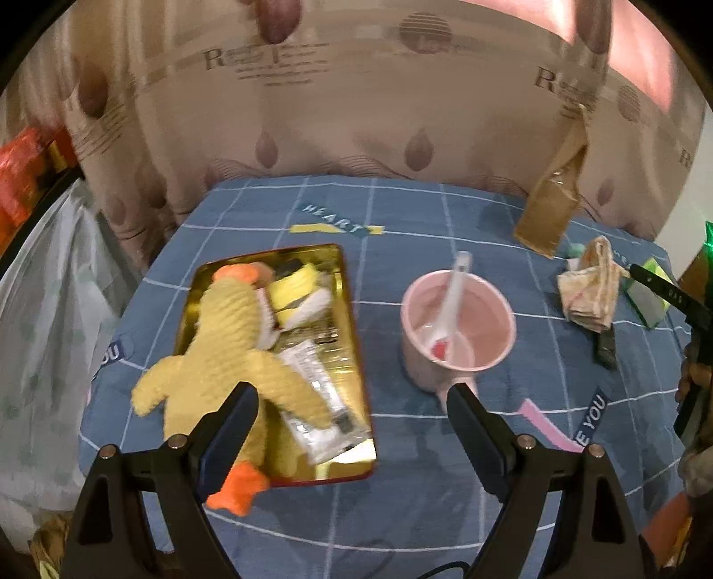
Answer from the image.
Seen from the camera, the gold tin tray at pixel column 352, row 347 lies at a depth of 26.3 cm.
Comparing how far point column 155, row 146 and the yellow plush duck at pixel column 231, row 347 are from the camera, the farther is point column 155, row 146.
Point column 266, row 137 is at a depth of 42.2 cm.
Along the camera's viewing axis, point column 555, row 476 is 5.1 cm out.
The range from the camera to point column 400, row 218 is 39.6 cm.
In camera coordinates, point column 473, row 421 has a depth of 8.2 cm.
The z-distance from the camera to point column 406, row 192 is 43.8 cm.
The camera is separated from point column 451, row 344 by 24.7 cm.
